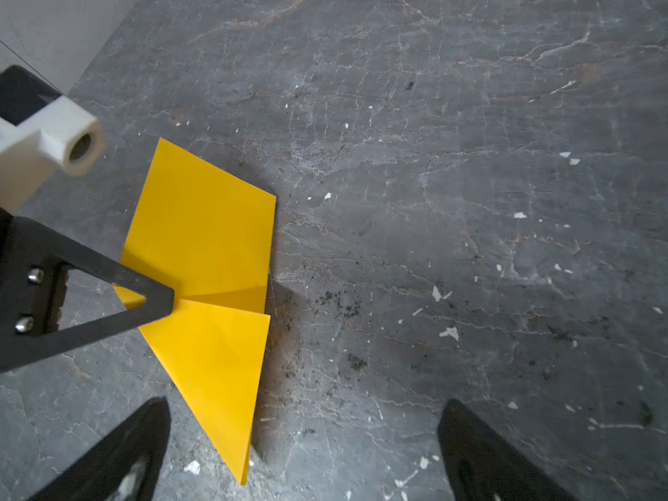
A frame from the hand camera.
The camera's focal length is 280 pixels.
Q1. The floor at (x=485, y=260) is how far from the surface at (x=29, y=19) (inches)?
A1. 27.4

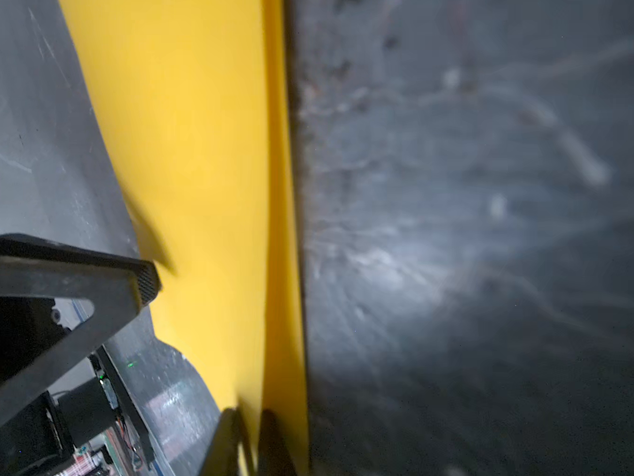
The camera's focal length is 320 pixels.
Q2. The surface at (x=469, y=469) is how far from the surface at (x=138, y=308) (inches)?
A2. 3.9

